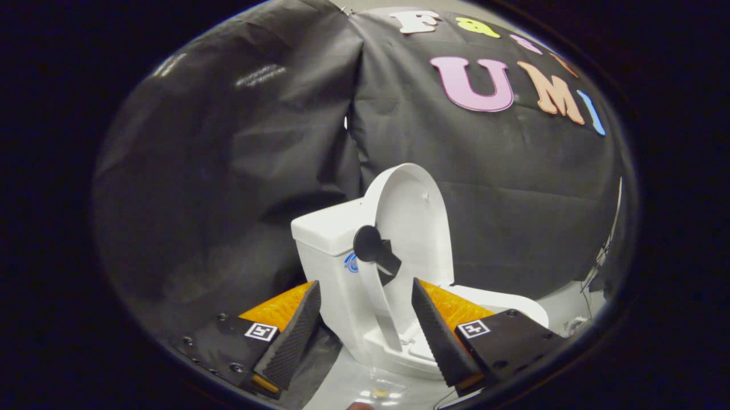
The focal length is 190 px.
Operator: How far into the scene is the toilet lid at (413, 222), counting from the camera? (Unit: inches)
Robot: 16.6
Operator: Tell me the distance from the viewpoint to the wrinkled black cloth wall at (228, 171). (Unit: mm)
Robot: 281
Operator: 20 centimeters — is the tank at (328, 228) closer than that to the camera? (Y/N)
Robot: N
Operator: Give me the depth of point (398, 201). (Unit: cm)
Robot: 37.1
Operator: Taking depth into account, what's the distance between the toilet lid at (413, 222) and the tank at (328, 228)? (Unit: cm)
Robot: 22.8
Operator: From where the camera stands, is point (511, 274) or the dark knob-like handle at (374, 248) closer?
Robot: dark knob-like handle at (374, 248)
